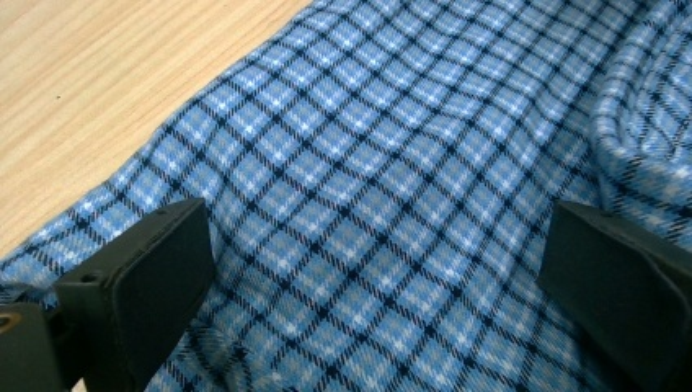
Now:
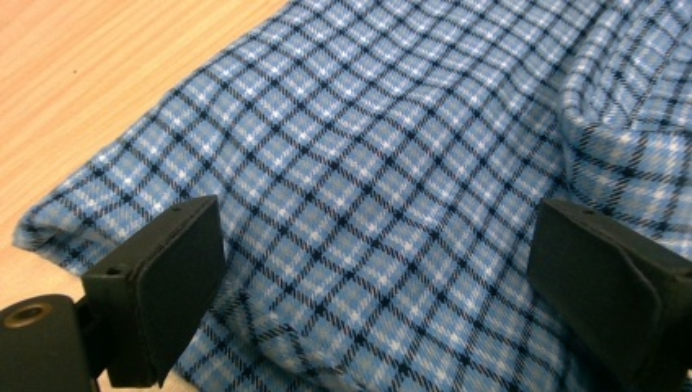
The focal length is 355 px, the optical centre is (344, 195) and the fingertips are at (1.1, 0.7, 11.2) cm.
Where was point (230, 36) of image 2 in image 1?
[229, 56]
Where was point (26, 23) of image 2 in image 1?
[7, 44]
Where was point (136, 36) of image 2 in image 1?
[125, 57]
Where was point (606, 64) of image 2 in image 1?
[641, 85]
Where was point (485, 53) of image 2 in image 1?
[506, 75]
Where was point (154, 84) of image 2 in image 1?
[144, 110]
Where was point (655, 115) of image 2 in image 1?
out of view
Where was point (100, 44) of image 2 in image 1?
[86, 66]
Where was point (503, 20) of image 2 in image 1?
[523, 38]
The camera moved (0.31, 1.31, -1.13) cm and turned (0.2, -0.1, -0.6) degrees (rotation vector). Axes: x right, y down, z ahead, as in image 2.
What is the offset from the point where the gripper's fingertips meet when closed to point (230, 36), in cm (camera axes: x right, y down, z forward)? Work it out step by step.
Match in image 1: (229, 56)
Lens distortion: small
With the camera's turn undone = (229, 56) rotated by (-0.2, 0.1, 0.6) degrees = (231, 56)
Shift in y = 56 - 36 = 20 px
Pixels from centre = 56 - 195 = -139 px
Depth = (focal length · move down - pixels from centre · move ahead) / shift = (355 · 1.31 - (-139) · (-1.13)) / 20 = (465.05 - 157.07) / 20 = 307.98 / 20 = 15.4 cm
Right of the camera = (x - centre x) · depth / focal length = (230 - 344) · 15.4 / 355 = -4.9 cm
Down from the camera = (y - centre y) · depth / focal length = (36 - 195) · 15.4 / 355 = -6.9 cm
From the fingertips = (right, down, depth) - fingertips = (-4.9, -6.9, 15.4) - (1.1, 0.7, 11.2) = (-6.0, -7.6, 4.2) cm
Between the fingers? no
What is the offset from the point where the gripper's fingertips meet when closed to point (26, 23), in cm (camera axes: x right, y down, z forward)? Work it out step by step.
Match in image 1: (7, 44)
Lens distortion: small
With the camera's turn undone = (7, 44) rotated by (-0.2, 0.1, 0.6) degrees = (10, 42)
Shift in y = 42 - 23 = 19 px
Pixels from centre = 42 - 195 = -153 px
Depth = (focal length · move down - pixels from centre · move ahead) / shift = (355 · 1.31 - (-153) · (-1.13)) / 19 = (465.05 - 172.89) / 19 = 292.16 / 19 = 15.4 cm
Right of the camera = (x - centre x) · depth / focal length = (26 - 344) · 15.4 / 355 = -13.8 cm
Down from the camera = (y - centre y) · depth / focal length = (23 - 195) · 15.4 / 355 = -7.5 cm
From the fingertips = (right, down, depth) - fingertips = (-13.8, -7.5, 15.4) - (1.1, 0.7, 11.2) = (-14.9, -8.2, 4.2) cm
Between the fingers? no
